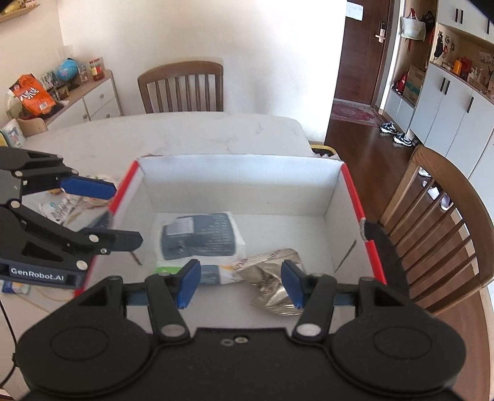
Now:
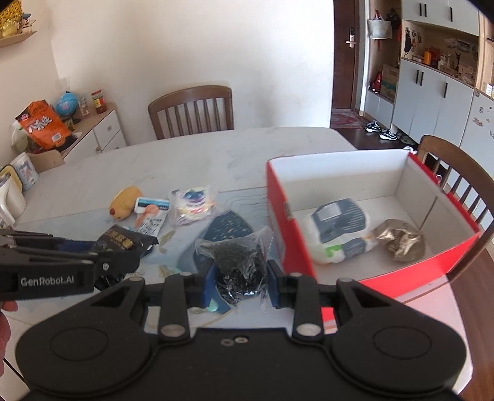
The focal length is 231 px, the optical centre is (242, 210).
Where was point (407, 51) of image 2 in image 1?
[436, 56]
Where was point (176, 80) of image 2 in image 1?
[170, 53]
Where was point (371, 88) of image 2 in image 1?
[394, 88]
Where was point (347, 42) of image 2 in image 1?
[377, 36]
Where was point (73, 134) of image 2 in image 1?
[60, 103]
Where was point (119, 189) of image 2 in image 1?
[67, 164]
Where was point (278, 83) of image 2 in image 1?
[275, 65]
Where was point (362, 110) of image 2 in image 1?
[382, 108]
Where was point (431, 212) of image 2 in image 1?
[347, 258]
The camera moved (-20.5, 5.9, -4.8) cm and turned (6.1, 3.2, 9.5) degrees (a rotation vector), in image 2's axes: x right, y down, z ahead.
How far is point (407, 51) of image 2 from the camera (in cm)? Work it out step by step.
Match in image 1: (436, 56)
Lens distortion: too large to triangulate
Estimated depth: about 147.2 cm
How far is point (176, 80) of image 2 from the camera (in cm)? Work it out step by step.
Match in image 1: (170, 53)
Lens distortion: too large to triangulate
Estimated depth: about 107.3 cm
